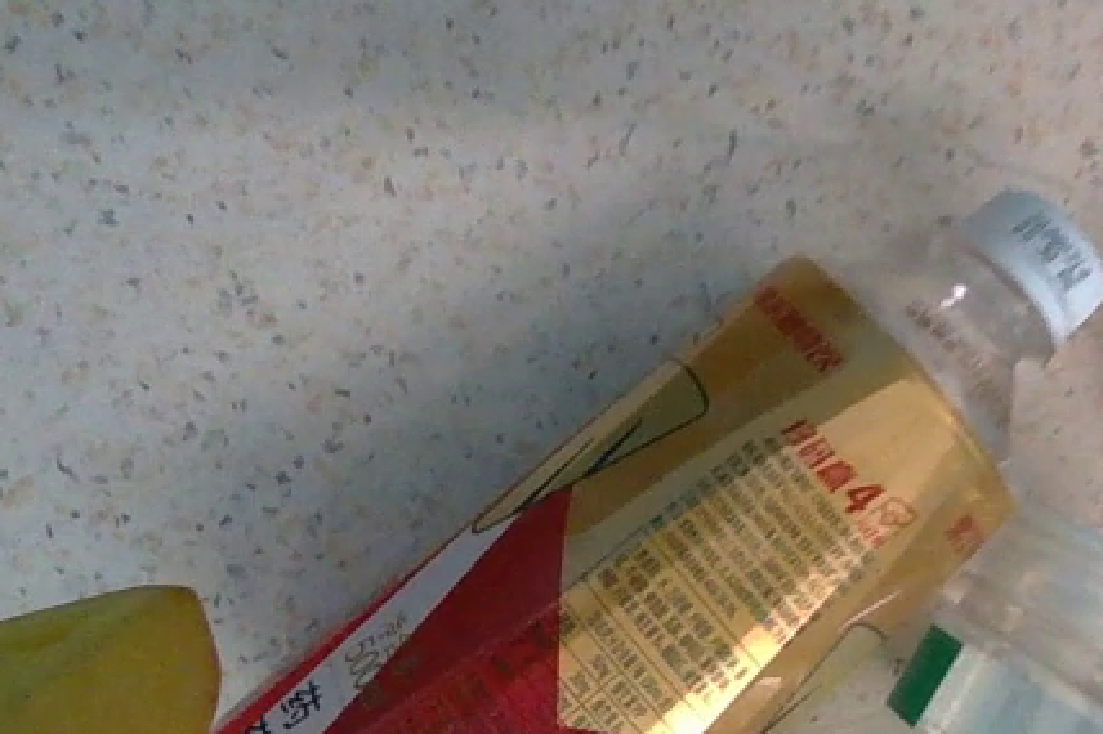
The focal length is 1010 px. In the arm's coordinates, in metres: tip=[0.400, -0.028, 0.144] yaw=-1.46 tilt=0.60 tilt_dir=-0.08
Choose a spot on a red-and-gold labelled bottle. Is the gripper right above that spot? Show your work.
Red-and-gold labelled bottle: at (645, 670)
Spot straight below the gripper: (657, 547)
Gap right in the picture ≈ -0.002 m
Gap up in the picture ≈ -0.019 m
Picture right, in the arm's axes = (cos(yaw), sin(yaw)) = (cos(-1.46), sin(-1.46)) = (0.111, -0.994)
Picture up, in the arm's axes = (-sin(yaw), cos(yaw)) = (0.994, 0.111)
Move = gap right · picture right + gap up · picture up = -0.002 · (0.111, -0.994) + (-0.019) · (0.994, 0.111) = (-0.019, 0.000) m
Target = tip + move = (0.400, -0.028) + (-0.019, 0.000) = (0.381, -0.028) m
Length of the move = √((-0.019)² + 0.000²) = 0.019 m
Lined up (within 0.02 m)? 0.019 < 0.02, so yes
